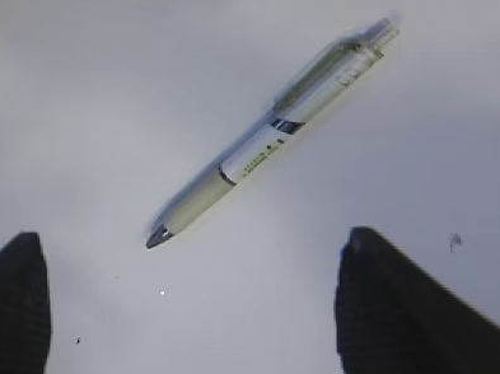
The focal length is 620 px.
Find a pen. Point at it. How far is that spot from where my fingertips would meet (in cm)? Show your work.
Where the fingertips would meet: pixel (188, 247), depth ≈ 12.1 cm
Pen: pixel (274, 131), depth ≈ 26.6 cm
Forward = object depth - fingertip depth = 26.6 - 12.1 = 14.5 cm
Right of the fingertips ≈ 3.5 cm
Down from the fingertips ≈ -1.9 cm
Straight-line distance = sqrt(forward^2 + right^2 + down^2) = sqrt(14.5^2 + 3.5^2 + (-1.9)^2) = 15.0 cm
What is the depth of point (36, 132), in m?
0.294
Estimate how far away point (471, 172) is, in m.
0.268
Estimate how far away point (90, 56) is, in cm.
27.8
